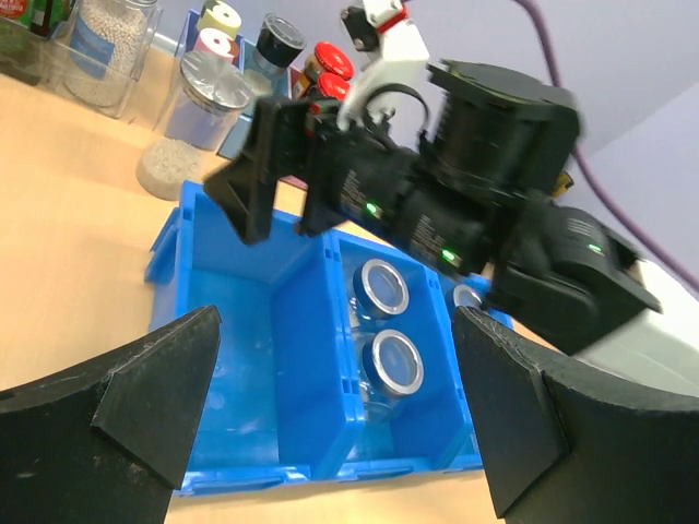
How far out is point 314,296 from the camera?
423mm

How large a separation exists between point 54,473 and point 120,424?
1.9 cm

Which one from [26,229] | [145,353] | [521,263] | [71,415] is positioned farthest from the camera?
[26,229]

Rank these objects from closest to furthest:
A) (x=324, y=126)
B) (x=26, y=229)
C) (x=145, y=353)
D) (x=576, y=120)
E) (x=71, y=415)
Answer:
(x=71, y=415) < (x=145, y=353) < (x=576, y=120) < (x=324, y=126) < (x=26, y=229)

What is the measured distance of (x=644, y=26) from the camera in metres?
0.70

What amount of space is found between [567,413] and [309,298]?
1.189 feet

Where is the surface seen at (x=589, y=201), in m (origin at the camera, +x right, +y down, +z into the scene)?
(0.523, -0.148, 0.938)

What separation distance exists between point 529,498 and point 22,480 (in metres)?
0.09

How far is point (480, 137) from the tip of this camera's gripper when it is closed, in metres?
0.13

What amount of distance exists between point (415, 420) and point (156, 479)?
412 millimetres

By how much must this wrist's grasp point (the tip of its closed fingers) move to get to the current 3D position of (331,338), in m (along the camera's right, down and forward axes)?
(-0.013, 0.047, 0.234)

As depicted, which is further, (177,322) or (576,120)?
(576,120)

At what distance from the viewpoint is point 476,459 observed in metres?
0.50

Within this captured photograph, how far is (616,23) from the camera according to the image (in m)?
0.69

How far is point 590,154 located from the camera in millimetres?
945

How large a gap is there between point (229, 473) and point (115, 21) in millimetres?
420

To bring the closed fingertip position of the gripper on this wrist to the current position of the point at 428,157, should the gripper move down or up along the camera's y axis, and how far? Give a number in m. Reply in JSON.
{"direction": "up", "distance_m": 0.078}

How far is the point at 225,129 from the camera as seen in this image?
1.373ft

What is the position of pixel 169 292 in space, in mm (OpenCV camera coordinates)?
(-142, 18, 331)

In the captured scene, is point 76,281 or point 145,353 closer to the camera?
point 145,353

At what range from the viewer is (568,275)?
0.23 meters

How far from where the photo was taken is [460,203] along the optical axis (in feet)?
0.82

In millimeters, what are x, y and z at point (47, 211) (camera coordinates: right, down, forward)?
(-282, -53, 390)

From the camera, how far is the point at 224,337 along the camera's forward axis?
435 mm

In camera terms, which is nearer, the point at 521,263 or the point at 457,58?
the point at 521,263

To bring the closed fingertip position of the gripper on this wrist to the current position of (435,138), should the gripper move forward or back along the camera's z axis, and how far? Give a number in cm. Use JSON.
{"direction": "forward", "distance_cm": 8.0}

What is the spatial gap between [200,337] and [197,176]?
0.38m
